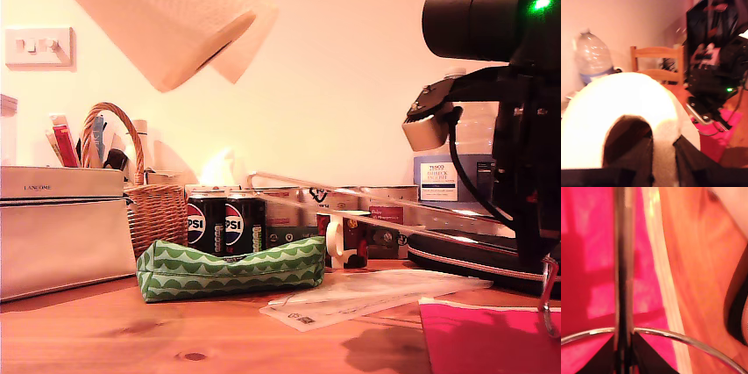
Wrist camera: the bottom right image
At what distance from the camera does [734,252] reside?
0.781 feet

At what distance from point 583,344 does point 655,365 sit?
97 millimetres

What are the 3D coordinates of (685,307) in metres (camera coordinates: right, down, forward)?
(0.024, 0.021, 0.223)

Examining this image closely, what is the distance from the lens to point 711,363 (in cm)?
25.3

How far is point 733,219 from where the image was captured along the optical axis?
229 millimetres

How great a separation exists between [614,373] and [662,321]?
11.6cm

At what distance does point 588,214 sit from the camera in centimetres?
16.4

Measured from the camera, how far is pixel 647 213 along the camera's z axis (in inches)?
7.29

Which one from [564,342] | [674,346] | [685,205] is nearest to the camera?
[564,342]

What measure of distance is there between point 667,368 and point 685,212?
134mm

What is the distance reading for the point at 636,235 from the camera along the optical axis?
18.4 cm

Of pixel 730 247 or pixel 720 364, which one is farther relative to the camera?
pixel 720 364

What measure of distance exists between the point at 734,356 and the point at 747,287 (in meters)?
0.070

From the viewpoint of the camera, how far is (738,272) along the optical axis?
0.808 ft

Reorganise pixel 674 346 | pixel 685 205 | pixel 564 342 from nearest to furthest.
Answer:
pixel 564 342 → pixel 685 205 → pixel 674 346

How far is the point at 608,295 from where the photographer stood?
0.183 meters

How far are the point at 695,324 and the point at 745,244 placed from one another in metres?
0.078

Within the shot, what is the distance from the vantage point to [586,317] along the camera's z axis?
0.177 metres

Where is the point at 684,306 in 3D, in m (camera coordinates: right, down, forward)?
(0.023, 0.020, 0.223)

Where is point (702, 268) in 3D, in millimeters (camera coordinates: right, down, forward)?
(37, -9, 224)

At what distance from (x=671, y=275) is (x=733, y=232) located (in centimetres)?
6.6

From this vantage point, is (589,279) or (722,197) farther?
(722,197)
